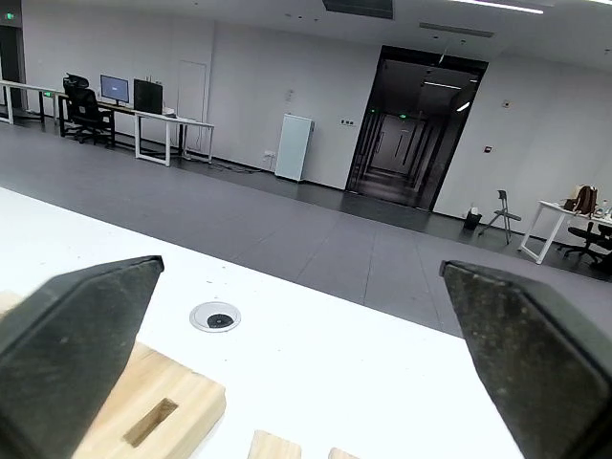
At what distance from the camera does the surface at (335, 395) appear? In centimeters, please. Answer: 27.3 cm
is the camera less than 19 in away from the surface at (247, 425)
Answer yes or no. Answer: yes
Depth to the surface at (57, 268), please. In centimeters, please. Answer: 37.2 cm
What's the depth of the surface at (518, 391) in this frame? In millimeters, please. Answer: 62 mm
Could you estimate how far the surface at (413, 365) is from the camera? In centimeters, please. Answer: 33.2 cm
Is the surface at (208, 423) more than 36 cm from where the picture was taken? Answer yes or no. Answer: no
